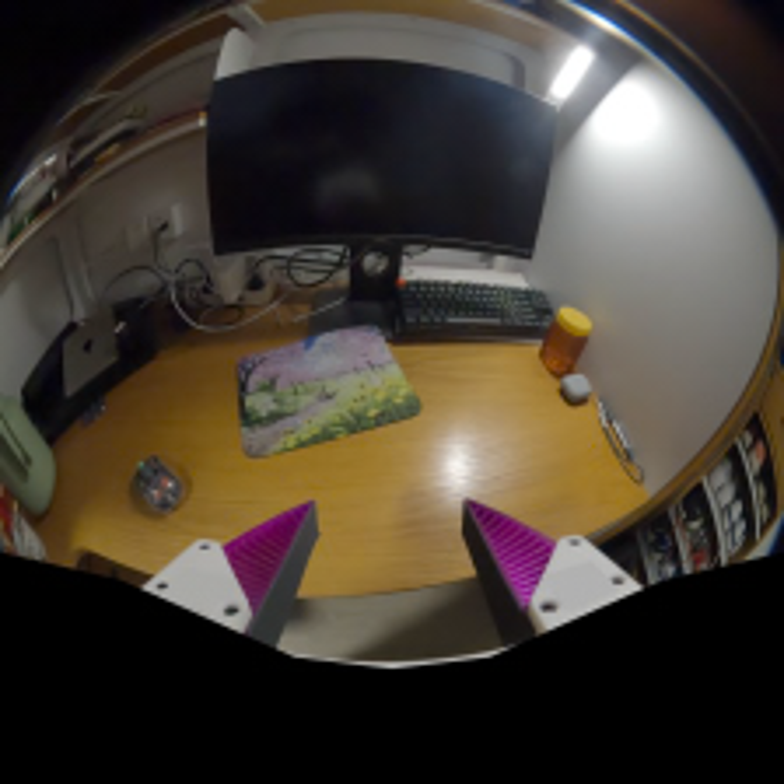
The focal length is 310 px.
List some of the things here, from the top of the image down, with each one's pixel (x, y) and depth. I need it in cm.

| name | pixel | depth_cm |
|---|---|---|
| black cable | [341, 264] | 57.2 |
| black keyboard | [428, 309] | 54.8 |
| orange bottle | [568, 334] | 48.8 |
| floral mouse pad | [327, 386] | 46.9 |

